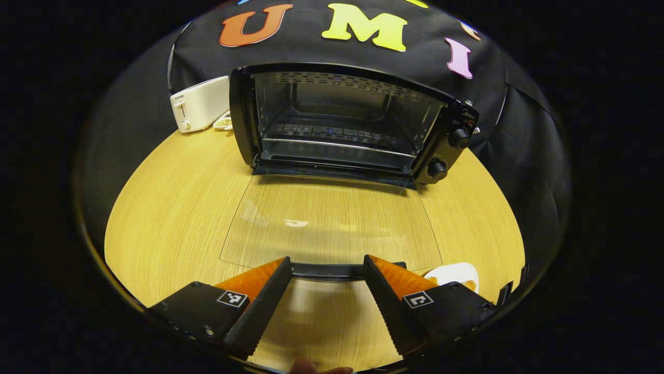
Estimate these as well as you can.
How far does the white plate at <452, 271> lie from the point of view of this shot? 164 mm
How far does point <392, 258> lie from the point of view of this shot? 187 mm
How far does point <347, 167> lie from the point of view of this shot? 249 mm
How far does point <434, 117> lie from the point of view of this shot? 166 mm
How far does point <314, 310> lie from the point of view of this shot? 133 mm
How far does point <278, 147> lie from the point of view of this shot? 239 mm
